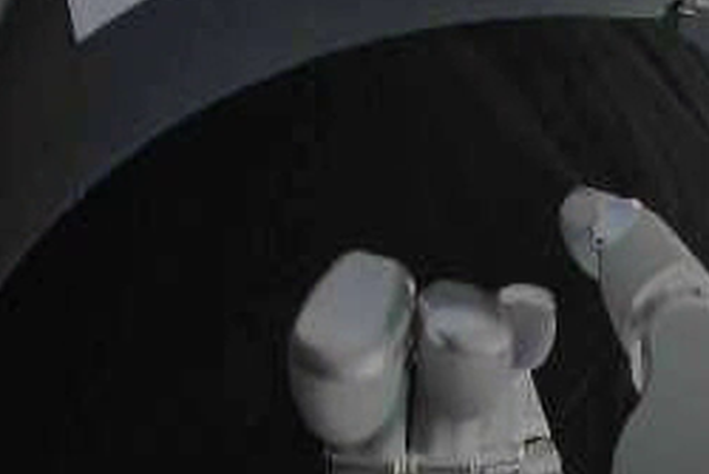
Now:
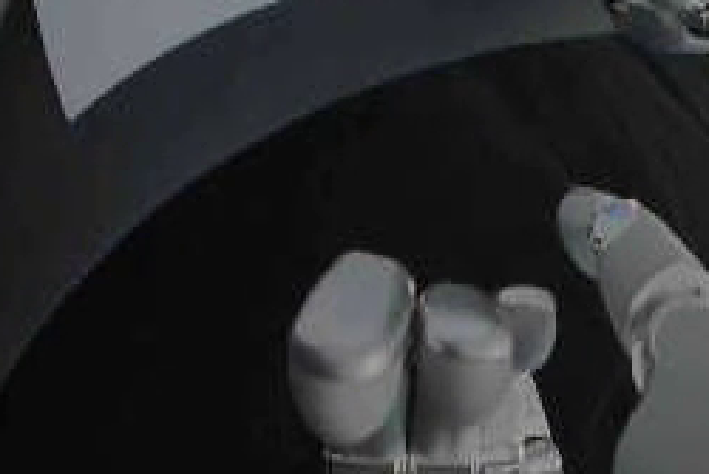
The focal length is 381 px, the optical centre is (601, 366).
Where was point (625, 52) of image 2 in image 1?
[626, 39]
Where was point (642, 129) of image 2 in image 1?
[639, 120]
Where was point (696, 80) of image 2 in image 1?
[696, 77]
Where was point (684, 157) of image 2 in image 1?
[681, 152]
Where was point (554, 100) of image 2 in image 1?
[553, 84]
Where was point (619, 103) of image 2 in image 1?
[618, 93]
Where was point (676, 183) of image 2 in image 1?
[671, 176]
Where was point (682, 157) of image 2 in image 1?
[678, 152]
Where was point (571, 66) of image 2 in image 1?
[572, 52]
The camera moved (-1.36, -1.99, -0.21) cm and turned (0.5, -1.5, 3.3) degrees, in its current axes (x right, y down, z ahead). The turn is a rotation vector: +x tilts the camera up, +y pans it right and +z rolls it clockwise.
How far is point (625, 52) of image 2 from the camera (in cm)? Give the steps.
In image 1: (626, 39)
Lens distortion: too large to triangulate
Estimated depth ~ 108.0 cm
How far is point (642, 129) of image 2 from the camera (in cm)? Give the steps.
In image 1: (639, 120)
Lens distortion: too large to triangulate
Estimated depth ~ 105.0 cm
